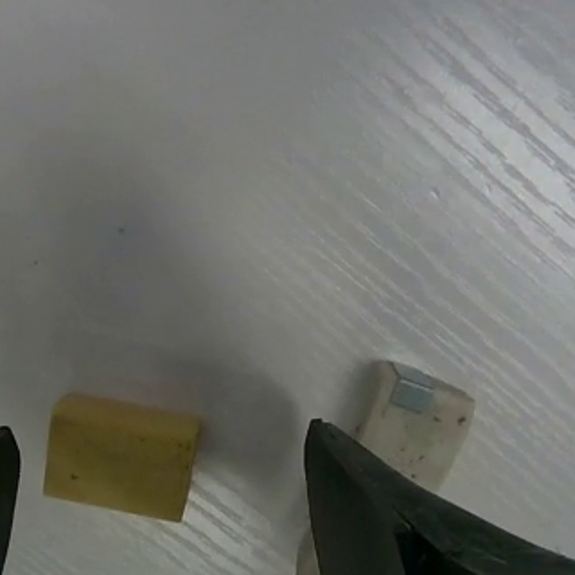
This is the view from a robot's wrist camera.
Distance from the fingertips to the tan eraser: 11 millimetres.
